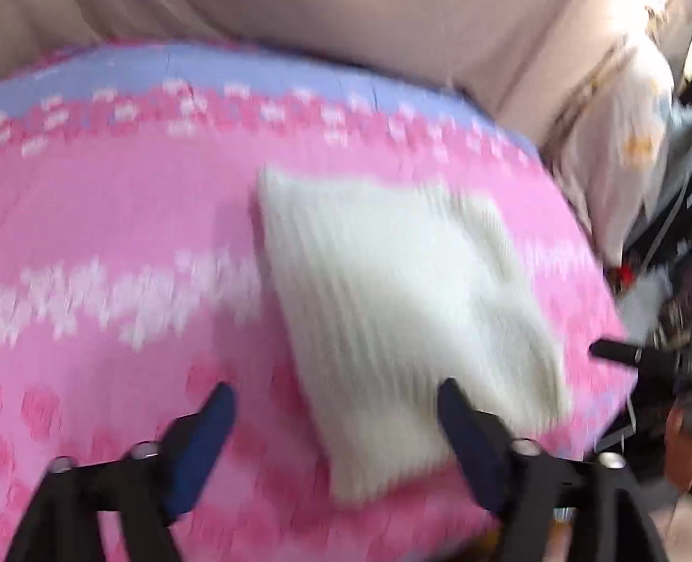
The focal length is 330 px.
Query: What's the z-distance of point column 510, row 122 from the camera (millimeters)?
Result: The camera is 626 millimeters from point column 510, row 122.
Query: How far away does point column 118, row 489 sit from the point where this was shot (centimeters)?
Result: Point column 118, row 489 sits about 4.9 centimeters away.
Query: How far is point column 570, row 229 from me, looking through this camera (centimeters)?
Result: The depth is 55.7 centimeters.
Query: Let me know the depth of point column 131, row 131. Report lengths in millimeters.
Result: It's roughly 266 millimeters from the lens.
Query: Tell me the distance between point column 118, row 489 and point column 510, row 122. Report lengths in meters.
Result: I'd say 0.841 meters.
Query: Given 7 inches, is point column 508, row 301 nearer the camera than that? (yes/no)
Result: no
